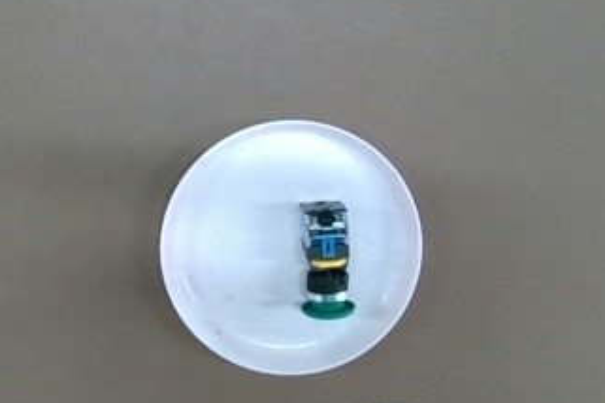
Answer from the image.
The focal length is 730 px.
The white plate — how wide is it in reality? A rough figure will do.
0.18 m

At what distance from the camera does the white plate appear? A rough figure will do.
0.53 m

